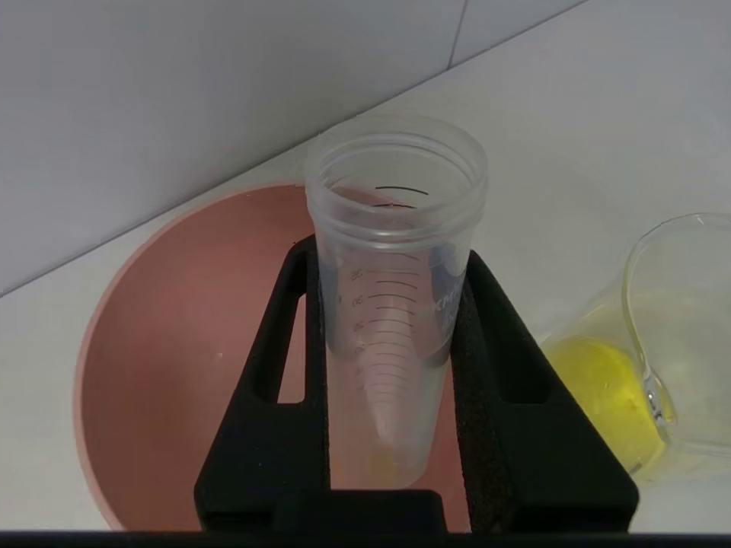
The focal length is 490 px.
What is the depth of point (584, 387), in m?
0.245
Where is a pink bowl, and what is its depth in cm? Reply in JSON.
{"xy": [177, 342], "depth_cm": 21.3}
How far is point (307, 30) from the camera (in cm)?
25.3
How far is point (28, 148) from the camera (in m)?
0.209
